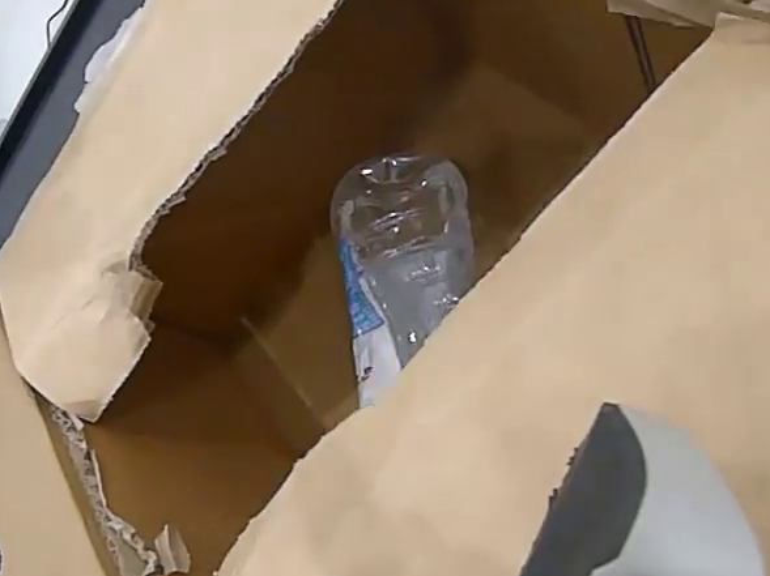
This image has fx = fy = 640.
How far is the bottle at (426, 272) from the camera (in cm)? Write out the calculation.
True span ≈ 6.0 cm
Opposite edges: (345, 285), (472, 266)
Span in pixels = √((472 - 345)² + (285 - 266)²) = 128 px
Distance = focal length · true span / span in pixels = 640 · 6.0 / 128 = 30.0 cm
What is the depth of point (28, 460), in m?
0.250
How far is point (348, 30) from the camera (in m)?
0.283
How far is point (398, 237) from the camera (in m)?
0.298
